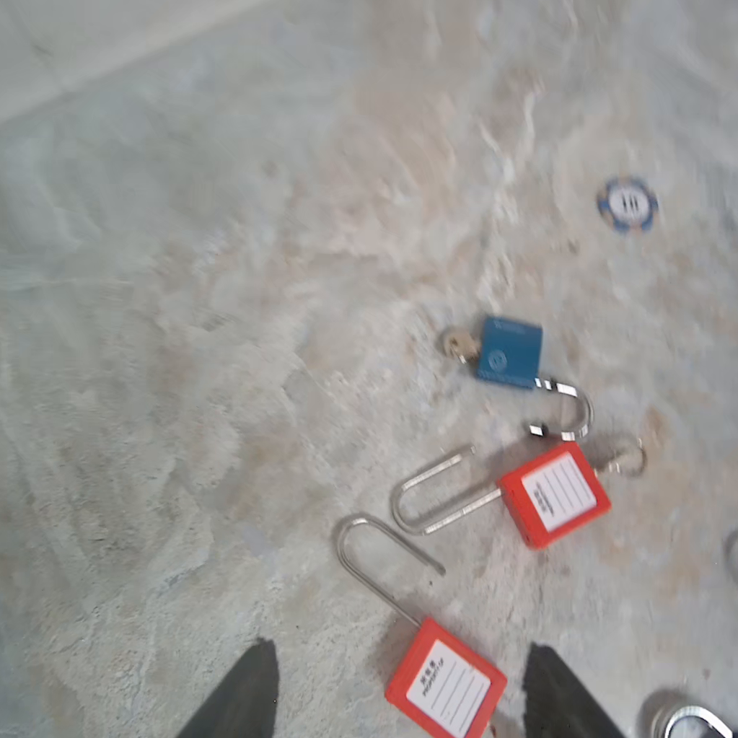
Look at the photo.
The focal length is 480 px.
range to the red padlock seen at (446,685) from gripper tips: 15.3 cm
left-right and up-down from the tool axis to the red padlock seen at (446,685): right by 2.4 cm, then down by 12.7 cm
